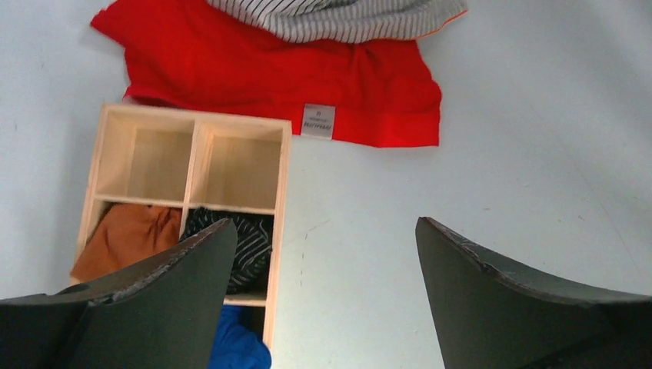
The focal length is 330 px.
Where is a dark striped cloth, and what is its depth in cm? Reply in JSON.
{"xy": [250, 269], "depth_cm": 27.4}
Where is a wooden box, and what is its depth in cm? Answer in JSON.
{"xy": [223, 153], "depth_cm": 33.1}
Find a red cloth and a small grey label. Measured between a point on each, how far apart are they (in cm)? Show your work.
Red cloth: pixel (209, 64), depth ≈ 33.5 cm
Small grey label: pixel (317, 124), depth ≈ 34.1 cm
Difference in the image plane ≈ 12.6 cm
Depth difference = 34.1 - 33.5 = 0.6 cm
Distance = √(difference in the image plane² + depth difference²) = √(12.6² + 0.6²) = 12.6 cm
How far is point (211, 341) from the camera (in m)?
0.12
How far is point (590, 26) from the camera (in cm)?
39.4
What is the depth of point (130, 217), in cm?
27.0
